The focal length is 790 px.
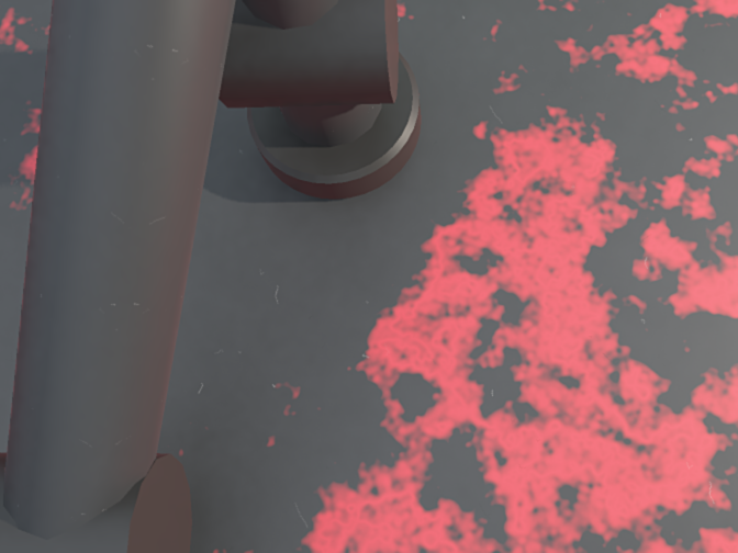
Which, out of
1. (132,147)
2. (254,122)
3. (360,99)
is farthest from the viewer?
(254,122)

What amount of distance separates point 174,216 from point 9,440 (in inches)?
5.40

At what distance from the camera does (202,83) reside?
320 mm

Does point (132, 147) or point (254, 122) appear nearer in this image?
point (132, 147)

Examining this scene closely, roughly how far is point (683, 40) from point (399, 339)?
294 millimetres

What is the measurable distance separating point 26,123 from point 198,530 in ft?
1.06

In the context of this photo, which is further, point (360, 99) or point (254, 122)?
point (254, 122)

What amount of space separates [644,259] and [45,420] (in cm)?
36.6

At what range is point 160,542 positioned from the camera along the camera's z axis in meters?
0.41

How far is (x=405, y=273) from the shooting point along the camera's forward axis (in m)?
0.53

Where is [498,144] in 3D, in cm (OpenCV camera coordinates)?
(9.0, -9.2, 54.7)

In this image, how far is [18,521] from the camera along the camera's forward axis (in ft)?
1.23

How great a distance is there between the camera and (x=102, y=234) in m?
0.32

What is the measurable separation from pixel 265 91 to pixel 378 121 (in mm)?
108

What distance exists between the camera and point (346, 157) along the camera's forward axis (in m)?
0.52

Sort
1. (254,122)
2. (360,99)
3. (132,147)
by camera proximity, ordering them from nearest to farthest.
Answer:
1. (132,147)
2. (360,99)
3. (254,122)

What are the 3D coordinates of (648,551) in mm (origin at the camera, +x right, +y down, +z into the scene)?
(165, 162, 462)

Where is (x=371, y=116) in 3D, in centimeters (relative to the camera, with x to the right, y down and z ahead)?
(0.2, -10.4, 51.4)

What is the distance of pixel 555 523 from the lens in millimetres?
472

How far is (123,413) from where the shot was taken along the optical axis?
14.11 inches

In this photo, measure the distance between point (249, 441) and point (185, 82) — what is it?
0.27 m

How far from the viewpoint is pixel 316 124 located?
1.618 feet
